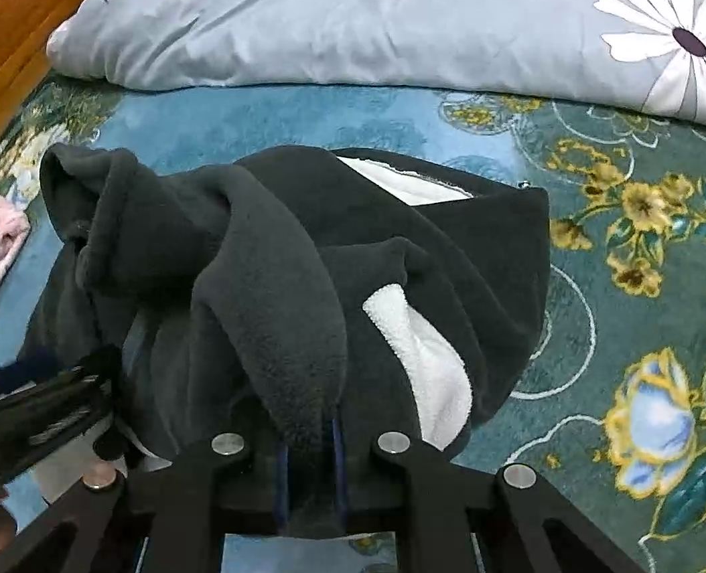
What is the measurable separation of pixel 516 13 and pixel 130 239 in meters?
0.373

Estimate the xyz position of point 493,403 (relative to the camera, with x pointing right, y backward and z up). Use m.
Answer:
(0.073, -0.200, -0.060)

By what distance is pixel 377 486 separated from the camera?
0.249ft

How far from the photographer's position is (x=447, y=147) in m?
0.311

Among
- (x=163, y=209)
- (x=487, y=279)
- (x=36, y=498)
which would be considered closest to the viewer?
(x=163, y=209)

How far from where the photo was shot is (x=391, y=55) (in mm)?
341

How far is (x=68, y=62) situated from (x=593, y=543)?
80.7cm

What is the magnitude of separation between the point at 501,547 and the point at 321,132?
35.1cm

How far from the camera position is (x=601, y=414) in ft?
0.671

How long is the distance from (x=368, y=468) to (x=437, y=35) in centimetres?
36.6

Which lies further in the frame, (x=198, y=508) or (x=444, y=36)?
(x=444, y=36)

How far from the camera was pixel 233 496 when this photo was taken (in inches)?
2.85

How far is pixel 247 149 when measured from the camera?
1.221 feet

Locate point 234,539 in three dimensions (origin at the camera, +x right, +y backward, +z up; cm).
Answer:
(-7.1, -22.5, -16.8)

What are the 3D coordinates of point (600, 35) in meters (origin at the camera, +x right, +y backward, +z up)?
(0.226, -0.263, 0.210)

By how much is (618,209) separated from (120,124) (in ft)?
1.940

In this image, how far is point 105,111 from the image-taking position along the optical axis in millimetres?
518

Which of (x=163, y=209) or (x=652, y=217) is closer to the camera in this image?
(x=163, y=209)

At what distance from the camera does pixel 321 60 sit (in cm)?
37.1

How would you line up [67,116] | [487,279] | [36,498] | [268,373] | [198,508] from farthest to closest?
[67,116]
[36,498]
[487,279]
[268,373]
[198,508]

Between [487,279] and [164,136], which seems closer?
[487,279]

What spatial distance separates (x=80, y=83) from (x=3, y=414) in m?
0.798

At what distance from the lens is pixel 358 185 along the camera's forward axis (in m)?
0.219
